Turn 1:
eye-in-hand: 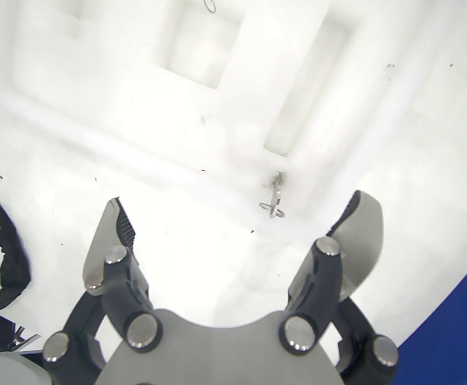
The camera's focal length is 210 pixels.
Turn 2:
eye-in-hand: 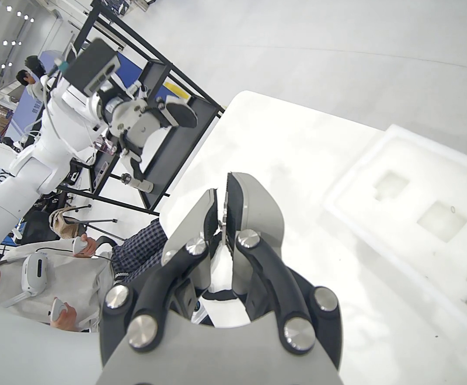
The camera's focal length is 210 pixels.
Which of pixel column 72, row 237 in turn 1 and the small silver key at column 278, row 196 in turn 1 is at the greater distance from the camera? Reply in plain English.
Looking at pixel column 72, row 237 in turn 1 and the small silver key at column 278, row 196 in turn 1, the one further back is pixel column 72, row 237 in turn 1.
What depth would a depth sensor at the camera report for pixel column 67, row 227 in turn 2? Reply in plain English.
Relative to the camera, pixel column 67, row 227 in turn 2 sits at a depth of 1708 millimeters.
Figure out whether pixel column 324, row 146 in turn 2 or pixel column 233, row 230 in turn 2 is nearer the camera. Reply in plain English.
Of the two, pixel column 233, row 230 in turn 2 and pixel column 324, row 146 in turn 2, the one nearest the camera is pixel column 233, row 230 in turn 2.
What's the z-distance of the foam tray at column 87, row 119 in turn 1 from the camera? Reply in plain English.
From the lens, the foam tray at column 87, row 119 in turn 1 is about 159 millimeters away.
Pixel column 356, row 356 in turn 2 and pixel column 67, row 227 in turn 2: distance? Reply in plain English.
The direct distance between pixel column 356, row 356 in turn 2 and pixel column 67, row 227 in turn 2 works out to 2121 millimeters.
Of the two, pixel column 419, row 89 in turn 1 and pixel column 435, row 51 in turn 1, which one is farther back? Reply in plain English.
Comparing pixel column 419, row 89 in turn 1 with pixel column 435, row 51 in turn 1, the object at greater depth is pixel column 419, row 89 in turn 1.
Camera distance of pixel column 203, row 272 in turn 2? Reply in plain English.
Seen from the camera, pixel column 203, row 272 in turn 2 lies at a depth of 86 millimeters.
